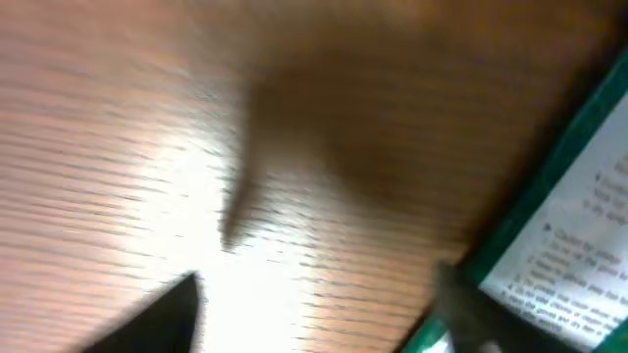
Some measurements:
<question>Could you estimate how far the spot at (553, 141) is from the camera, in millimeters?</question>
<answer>96</answer>
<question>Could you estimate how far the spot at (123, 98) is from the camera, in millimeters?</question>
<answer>92</answer>
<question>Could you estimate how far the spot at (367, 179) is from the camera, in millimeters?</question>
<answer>100</answer>
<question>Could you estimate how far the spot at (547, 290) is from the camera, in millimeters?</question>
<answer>98</answer>
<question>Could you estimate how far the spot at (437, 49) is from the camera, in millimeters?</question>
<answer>88</answer>
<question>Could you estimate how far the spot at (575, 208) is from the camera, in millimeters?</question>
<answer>90</answer>
